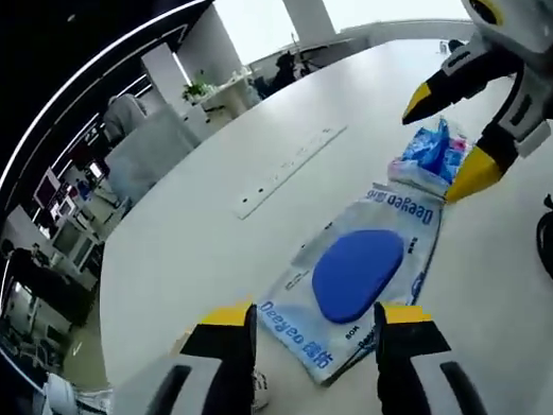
How far does the wipes pack at (355, 280) sit from pixel (292, 71) in centimeters? A rough figure will do. Return JSON.
=> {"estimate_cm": 260}
How far does the table at (212, 225) sit from pixel (264, 89) in centimeters? A rough figure will do. Return JSON.
=> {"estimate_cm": 237}
How far does pixel (493, 160) sit from pixel (225, 90) in centimeters? A rough figure will do. Return JSON.
=> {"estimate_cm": 421}
How far does pixel (253, 173) sit from pixel (497, 188) in centimeters? A rough figure will do. Return JSON.
=> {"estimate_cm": 43}
State how much farther from the camera pixel (303, 75) is than pixel (253, 173). [centimeters] A rough figure will do. Return JSON.
=> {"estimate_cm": 207}
Order the wipes pack at (355, 280) and the table at (212, 225) by distance to the camera: which is closest? Return JSON.
=> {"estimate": "wipes pack"}
Please compare pixel (493, 160) and pixel (225, 90) and say which is nearer to the camera. Return JSON.
=> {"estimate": "pixel (493, 160)"}
